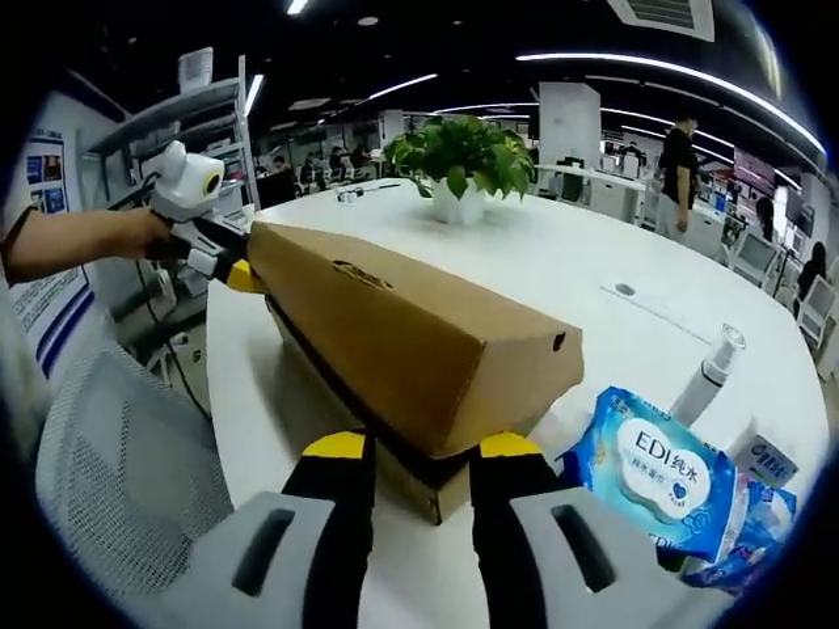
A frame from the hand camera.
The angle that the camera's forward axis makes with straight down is 55°.
